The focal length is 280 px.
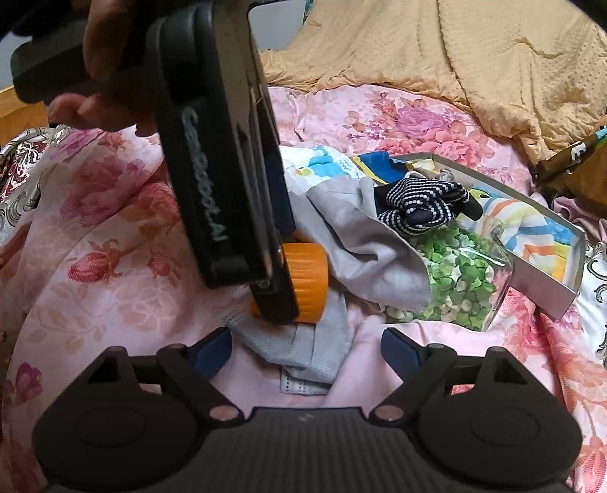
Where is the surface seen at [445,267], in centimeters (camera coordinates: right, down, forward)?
(10.9, 0.3, 20.3)

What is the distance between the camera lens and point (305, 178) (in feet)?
0.813

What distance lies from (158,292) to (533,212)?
1.263ft

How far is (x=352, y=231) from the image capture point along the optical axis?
185 mm

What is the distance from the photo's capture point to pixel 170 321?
0.158 m

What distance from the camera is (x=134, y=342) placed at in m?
0.136

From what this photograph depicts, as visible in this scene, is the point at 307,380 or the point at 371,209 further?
the point at 371,209

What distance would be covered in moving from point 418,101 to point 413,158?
274 millimetres

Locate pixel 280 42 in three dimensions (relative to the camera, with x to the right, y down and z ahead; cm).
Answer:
(-13.8, -114.7, 112.2)

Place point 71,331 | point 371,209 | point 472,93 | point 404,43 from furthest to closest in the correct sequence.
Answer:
point 404,43 → point 472,93 → point 371,209 → point 71,331

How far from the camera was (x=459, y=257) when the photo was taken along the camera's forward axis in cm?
20.3

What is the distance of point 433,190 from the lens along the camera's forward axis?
176mm

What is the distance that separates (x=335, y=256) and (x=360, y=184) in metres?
0.105

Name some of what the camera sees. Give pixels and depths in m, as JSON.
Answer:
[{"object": "grey cloth", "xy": [360, 250], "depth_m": 0.182}, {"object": "orange ribbed cap", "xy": [305, 283], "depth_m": 0.155}, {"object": "shallow grey box", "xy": [546, 284], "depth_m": 0.199}, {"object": "tan blanket", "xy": [455, 57], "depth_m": 0.599}, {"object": "pale grey-blue face mask", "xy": [304, 353], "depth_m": 0.150}, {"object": "navy striped sock", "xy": [421, 205], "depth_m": 0.178}]

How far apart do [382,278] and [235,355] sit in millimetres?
100

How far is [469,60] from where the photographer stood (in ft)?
1.924

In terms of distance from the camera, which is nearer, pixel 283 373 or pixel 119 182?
pixel 283 373

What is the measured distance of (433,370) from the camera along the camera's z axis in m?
0.077
